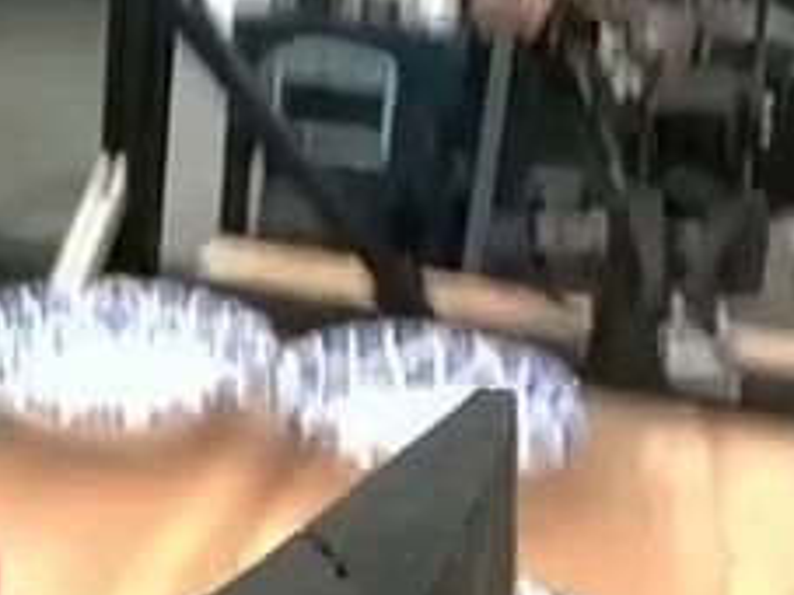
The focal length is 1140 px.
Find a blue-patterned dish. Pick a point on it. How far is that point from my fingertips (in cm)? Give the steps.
Where the fingertips would meet: pixel (659, 433), depth ≈ 10.9 cm
Blue-patterned dish: pixel (379, 376), depth ≈ 71.2 cm
Forward = object depth - fingertip depth = 71.2 - 10.9 = 60.3 cm
Right of the fingertips ≈ -11.7 cm
Down from the fingertips ≈ 6.7 cm
Straight-line distance = √(forward² + right² + down²) = √(60.3² + (-11.7)² + 6.7²) = 61.8 cm
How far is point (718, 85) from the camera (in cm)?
60.4
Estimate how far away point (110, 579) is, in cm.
48.8
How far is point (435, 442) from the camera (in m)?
0.09
